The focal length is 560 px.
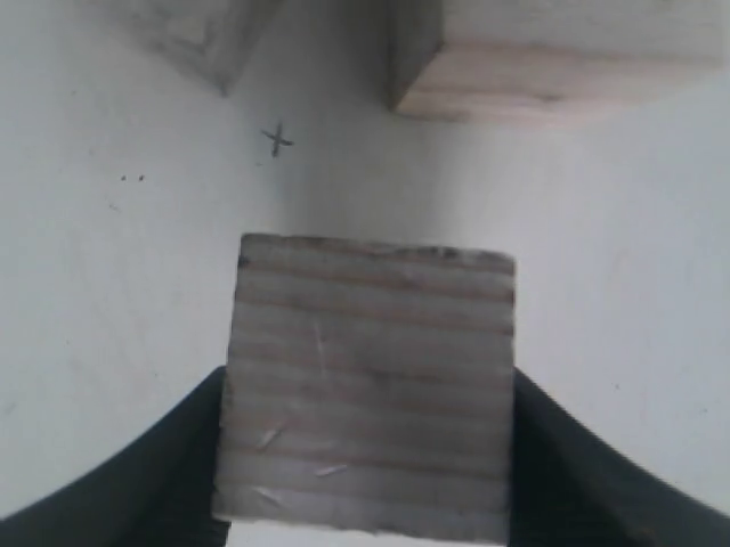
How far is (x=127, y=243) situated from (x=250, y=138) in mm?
45

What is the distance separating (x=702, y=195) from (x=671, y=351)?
5.1 centimetres

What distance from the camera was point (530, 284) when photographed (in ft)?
0.57

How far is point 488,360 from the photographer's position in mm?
90

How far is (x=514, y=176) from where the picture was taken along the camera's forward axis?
0.565ft

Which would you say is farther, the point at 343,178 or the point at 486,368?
the point at 343,178

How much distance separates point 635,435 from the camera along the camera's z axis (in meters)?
0.18

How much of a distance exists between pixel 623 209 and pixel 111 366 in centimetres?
15.9

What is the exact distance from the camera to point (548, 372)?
0.568ft

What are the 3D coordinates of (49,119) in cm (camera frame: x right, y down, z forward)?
(-8.6, -3.6, 15.5)

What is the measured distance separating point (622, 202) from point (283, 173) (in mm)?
105

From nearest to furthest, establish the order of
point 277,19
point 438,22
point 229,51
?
1. point 438,22
2. point 229,51
3. point 277,19

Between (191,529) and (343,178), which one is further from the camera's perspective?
(343,178)

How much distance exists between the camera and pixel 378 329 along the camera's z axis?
0.09m

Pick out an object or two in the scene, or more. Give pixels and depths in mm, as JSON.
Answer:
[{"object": "small pen cross", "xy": [276, 139], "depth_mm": 163}]

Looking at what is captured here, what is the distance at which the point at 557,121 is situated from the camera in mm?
163

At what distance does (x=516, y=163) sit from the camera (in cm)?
17.2

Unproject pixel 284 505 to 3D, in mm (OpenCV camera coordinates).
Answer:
(-10, 31, 69)
